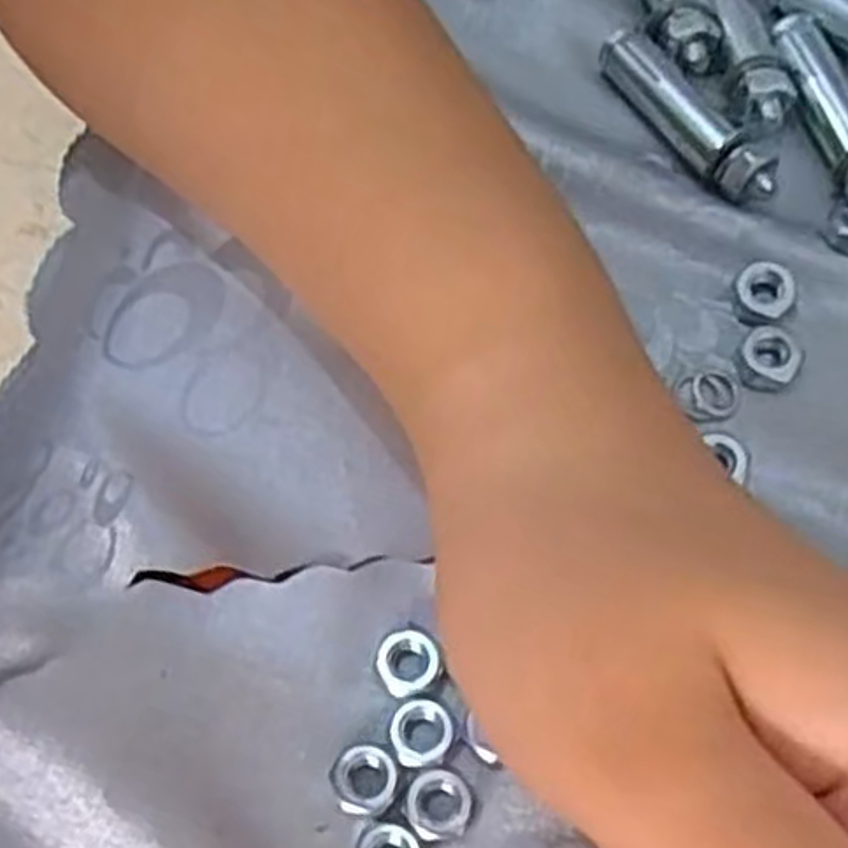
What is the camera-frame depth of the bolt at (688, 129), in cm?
26.2
